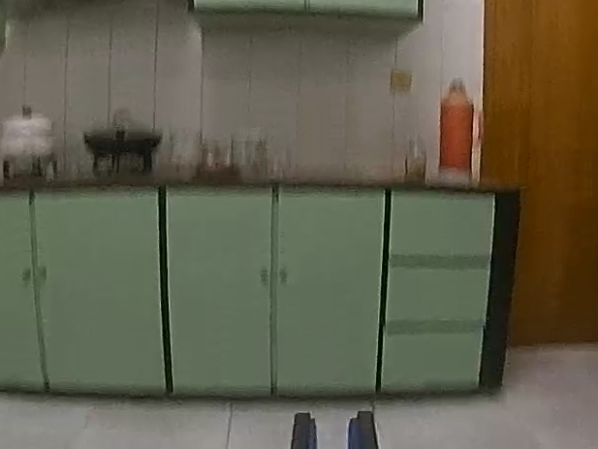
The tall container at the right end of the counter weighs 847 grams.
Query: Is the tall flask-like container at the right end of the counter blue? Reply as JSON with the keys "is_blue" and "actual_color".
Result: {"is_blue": false, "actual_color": "orange-red"}
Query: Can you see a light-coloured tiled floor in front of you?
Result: Yes, you can.
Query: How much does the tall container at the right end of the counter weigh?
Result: 847 grams
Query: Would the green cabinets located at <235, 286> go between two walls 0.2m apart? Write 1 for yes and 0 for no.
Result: 0
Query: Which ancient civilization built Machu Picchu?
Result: The Inca
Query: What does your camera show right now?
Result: You are facing a slightly blurry kitchen counter with pale green cupboards below it, various items on top, and a brown wooden surface to the right, with your gripper's two tips at the bottom.
